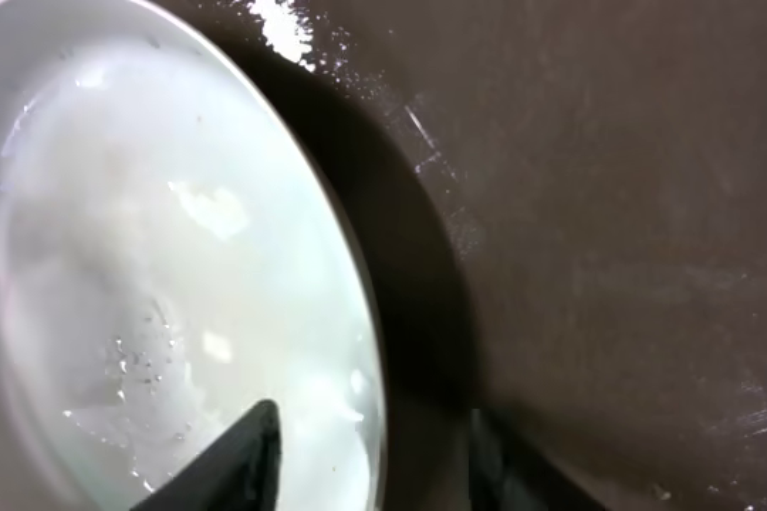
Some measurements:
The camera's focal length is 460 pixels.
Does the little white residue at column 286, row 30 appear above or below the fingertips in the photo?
In the photo, the little white residue at column 286, row 30 is above the fingertips.

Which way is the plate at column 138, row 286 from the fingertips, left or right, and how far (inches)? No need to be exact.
3 inches left.

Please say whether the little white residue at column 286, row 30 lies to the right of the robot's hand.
No.

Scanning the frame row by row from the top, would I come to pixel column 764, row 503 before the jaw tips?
No.

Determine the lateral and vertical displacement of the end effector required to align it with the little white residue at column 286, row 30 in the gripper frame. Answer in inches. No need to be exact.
1 inch left, 3 inches up.

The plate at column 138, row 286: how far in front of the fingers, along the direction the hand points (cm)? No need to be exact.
5 centimeters.

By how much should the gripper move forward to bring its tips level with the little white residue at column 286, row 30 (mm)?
49 millimeters.

